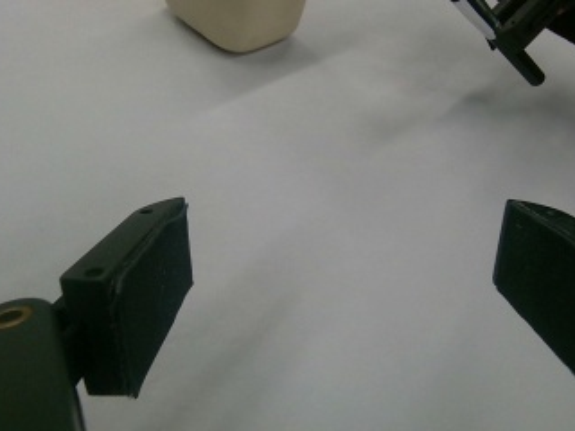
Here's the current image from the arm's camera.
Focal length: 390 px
Query: Can you estimate how far the cup at (238, 20) is from the surface at (293, 49), in millimeters? Just the number.
Result: 65
Query: what depth is the cup at (238, 20) at
(Unit: millimeters) Just the number.
Result: 248
Query: What's farther from the viewpoint: the surface at (324, 342) or the surface at (565, 49)?
Result: surface at (565, 49)
Query: So how far away from us is the surface at (79, 311) in this picture, in millimeters? Just the number.
Result: 68
Query: From this vantage point, how far off is the surface at (126, 200), in millimeters? Just the number.
Result: 186
